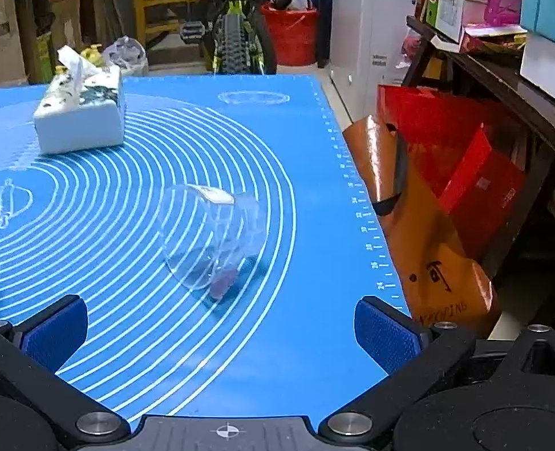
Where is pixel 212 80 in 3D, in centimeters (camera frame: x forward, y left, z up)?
(59.3, 9.2, 21.1)

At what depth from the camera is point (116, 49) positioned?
1.776 meters

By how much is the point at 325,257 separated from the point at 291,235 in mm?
32

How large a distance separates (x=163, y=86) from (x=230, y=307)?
0.416m

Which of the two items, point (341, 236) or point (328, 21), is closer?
point (341, 236)

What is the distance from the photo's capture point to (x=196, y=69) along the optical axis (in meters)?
2.161

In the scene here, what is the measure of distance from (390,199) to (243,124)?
26.5cm

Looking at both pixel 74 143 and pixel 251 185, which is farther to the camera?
pixel 74 143

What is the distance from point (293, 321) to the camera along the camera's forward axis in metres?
0.248

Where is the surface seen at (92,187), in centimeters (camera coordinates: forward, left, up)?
(35.3, 16.3, 3.3)

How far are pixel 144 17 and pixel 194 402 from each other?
206.7 centimetres

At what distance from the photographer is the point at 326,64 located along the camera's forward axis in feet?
7.038

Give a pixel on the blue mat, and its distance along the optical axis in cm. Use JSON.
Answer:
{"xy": [126, 315], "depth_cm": 24.3}

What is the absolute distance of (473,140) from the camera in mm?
771

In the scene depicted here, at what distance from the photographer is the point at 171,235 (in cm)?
30.6

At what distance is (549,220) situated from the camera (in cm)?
63.2

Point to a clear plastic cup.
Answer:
(215, 235)

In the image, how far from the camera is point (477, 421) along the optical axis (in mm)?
56

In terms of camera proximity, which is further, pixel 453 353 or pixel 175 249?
pixel 175 249
